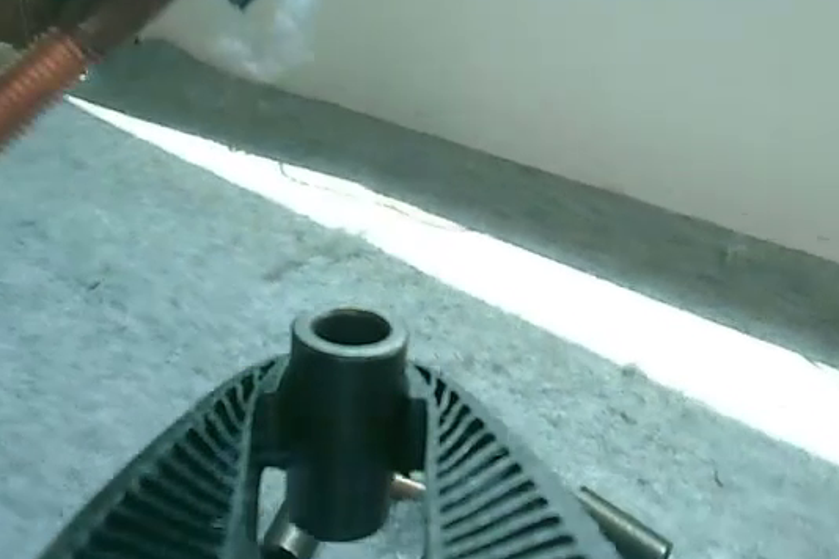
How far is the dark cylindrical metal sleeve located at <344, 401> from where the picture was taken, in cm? 11.0
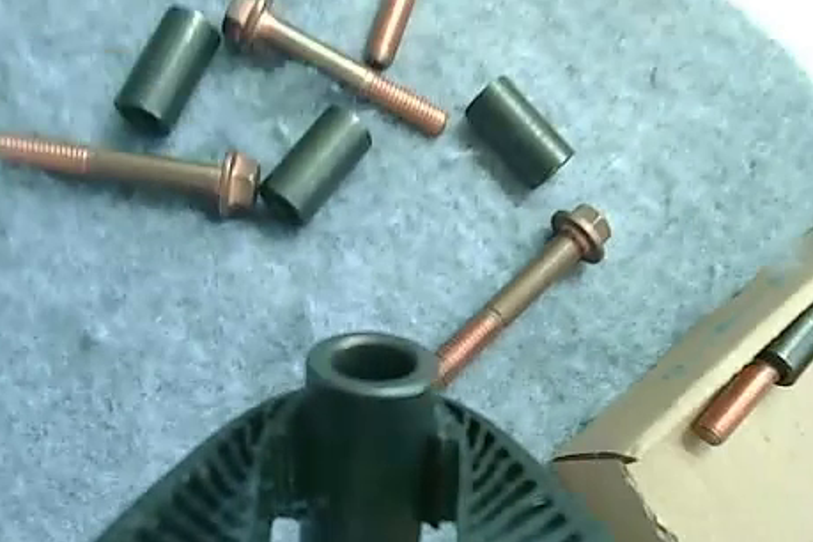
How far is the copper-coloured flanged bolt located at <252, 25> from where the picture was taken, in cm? 24.0
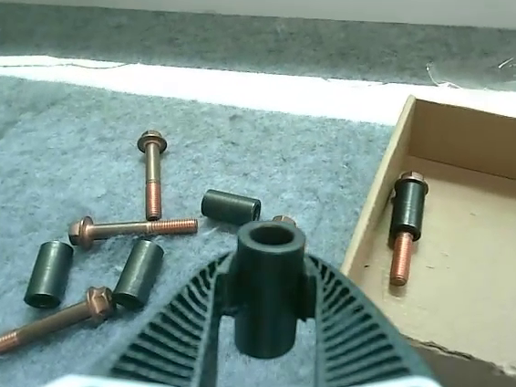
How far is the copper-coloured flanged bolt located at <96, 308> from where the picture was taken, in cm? 21.6
